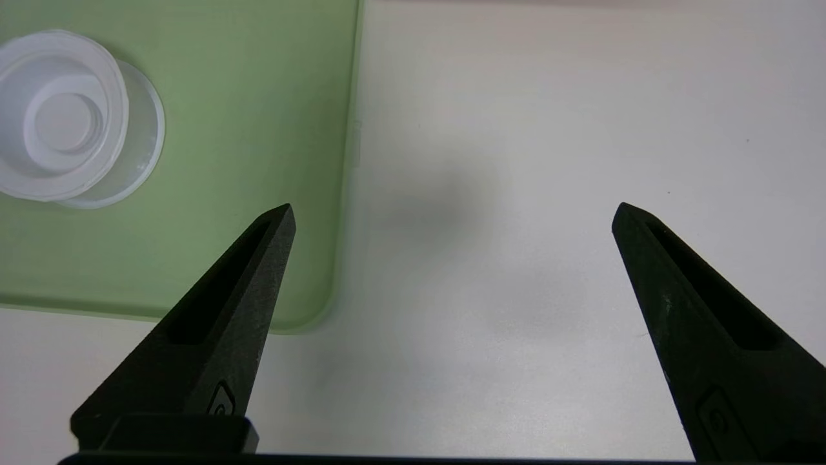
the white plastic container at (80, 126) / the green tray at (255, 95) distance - 109 mm
